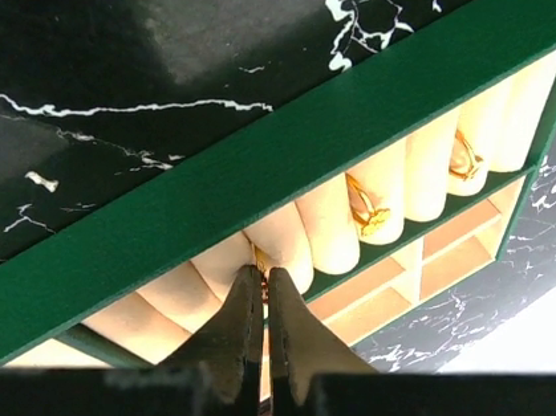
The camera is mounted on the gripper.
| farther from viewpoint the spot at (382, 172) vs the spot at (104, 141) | the spot at (382, 172) |
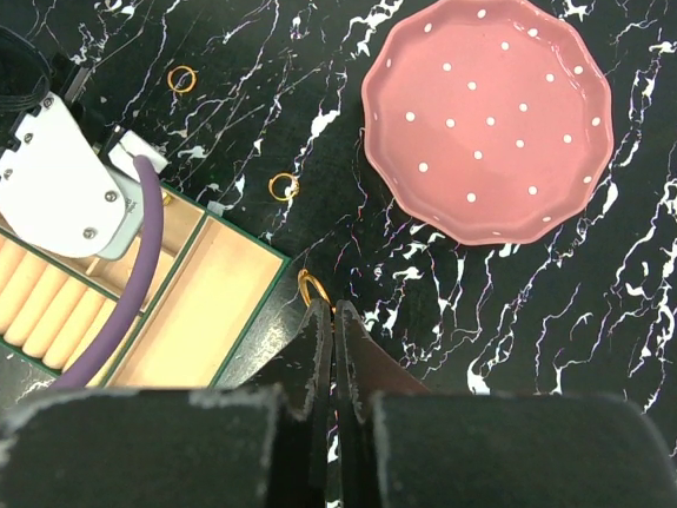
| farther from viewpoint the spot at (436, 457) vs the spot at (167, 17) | the spot at (167, 17) |
